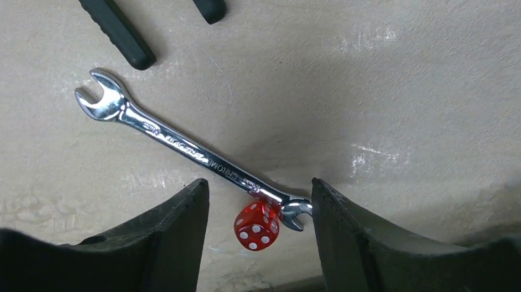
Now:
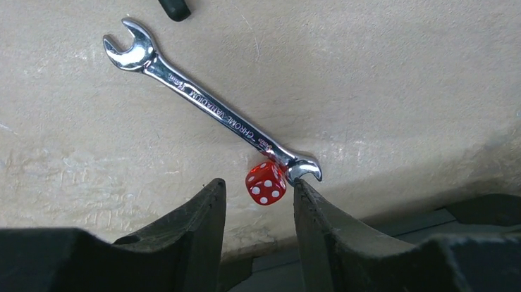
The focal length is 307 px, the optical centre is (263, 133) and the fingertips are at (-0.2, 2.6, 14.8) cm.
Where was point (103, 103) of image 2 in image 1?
[83, 152]
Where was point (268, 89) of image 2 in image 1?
[247, 132]
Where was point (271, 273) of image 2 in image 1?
out of view
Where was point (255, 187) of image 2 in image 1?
[243, 232]
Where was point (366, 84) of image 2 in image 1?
[355, 123]
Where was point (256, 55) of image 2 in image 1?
[229, 98]
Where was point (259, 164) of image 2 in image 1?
[249, 206]
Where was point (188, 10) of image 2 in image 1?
[153, 57]
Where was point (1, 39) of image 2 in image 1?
out of view
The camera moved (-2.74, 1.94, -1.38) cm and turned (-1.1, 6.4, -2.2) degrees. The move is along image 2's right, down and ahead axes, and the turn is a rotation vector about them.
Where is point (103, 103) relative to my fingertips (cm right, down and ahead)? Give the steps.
Same point in image 1: (83, 152)
Lens distortion: small
Corrected for the turn = (83, 152) rotated by (1.1, -6.4, 2.2) degrees = (33, 139)
Parallax in x = 33 - 103 = -70 px
Pixels from centre = 33 - 263 = -230 px
Depth = (focal length · move right - pixels from centre · move ahead) / parallax = (307 · (-2.74) - (-230) · (-1.38)) / (-70) = (-841.18 - 317.4) / (-70) = -1158.58 / (-70) = 16.6 cm
Right of the camera ≈ -8.8 cm
Down from the camera ≈ -1.6 cm
Offset = (right, down, depth) - fingertips = (-8.8, -1.6, 16.6) - (-0.2, 2.6, 14.8) = (-8.6, -4.2, 1.8) cm
Is that point where the fingertips would close? no
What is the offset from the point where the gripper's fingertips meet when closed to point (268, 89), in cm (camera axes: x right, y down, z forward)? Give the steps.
Same point in image 1: (247, 132)
Lens distortion: small
Corrected for the turn = (247, 132) rotated by (1.1, -6.4, 2.2) degrees = (212, 125)
Parallax in x = 212 - 268 = -56 px
Pixels from centre = 212 - 263 = -51 px
Depth = (focal length · move right - pixels from centre · move ahead) / parallax = (307 · (-2.74) - (-51) · (-1.38)) / (-56) = (-841.18 - 70.38) / (-56) = -911.56 / (-56) = 16.3 cm
Right of the camera = (x - centre x) · depth / focal length = (268 - 263) · 16.3 / 307 = 0.3 cm
Down from the camera = (y - centre y) · depth / focal length = (89 - 133) · 16.3 / 307 = -2.3 cm
Offset = (right, down, depth) - fingertips = (0.3, -2.3, 16.3) - (-0.2, 2.6, 14.8) = (0.5, -4.9, 1.5) cm
Is that point where the fingertips would close? no
